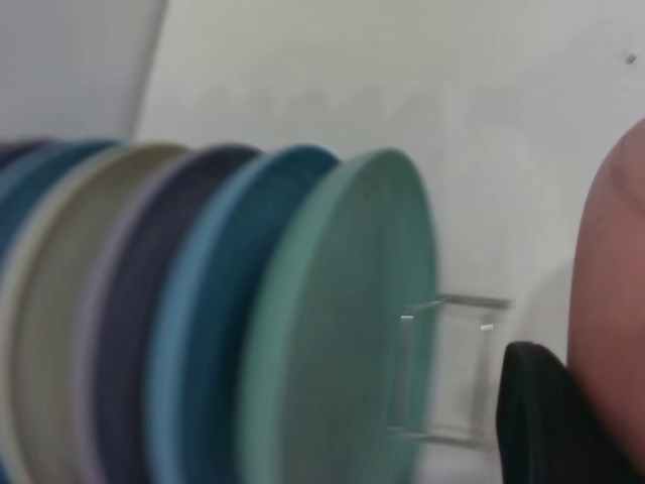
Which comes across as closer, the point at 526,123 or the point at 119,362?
the point at 119,362

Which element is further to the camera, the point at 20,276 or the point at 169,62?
the point at 169,62

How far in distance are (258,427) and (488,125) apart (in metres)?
0.268

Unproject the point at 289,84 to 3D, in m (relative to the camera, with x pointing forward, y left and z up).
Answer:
(0.450, 0.029, 0.120)

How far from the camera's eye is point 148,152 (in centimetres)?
30.5

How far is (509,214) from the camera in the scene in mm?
385

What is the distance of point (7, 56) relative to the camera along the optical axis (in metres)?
0.397

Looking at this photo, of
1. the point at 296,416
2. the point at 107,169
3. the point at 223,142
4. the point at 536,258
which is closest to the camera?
the point at 296,416

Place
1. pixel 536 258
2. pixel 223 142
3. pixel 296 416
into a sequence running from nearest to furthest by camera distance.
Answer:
1. pixel 296 416
2. pixel 536 258
3. pixel 223 142

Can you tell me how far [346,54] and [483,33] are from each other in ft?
0.308

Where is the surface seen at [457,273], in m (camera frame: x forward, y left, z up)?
(0.388, -0.080, -0.015)

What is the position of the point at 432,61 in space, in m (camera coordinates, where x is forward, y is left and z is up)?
(0.418, -0.070, 0.127)

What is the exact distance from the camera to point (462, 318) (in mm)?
383

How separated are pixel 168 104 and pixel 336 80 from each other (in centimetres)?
13.6

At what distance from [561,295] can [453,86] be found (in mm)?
153

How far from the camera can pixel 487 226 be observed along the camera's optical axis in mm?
388

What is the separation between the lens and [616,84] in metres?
0.379

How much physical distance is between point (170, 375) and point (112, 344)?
30 millimetres

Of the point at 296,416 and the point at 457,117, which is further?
the point at 457,117

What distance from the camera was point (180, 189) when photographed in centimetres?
26.5

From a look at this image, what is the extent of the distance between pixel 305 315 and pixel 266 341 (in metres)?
0.017

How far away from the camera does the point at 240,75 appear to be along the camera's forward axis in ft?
1.524

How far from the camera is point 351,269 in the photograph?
252 mm
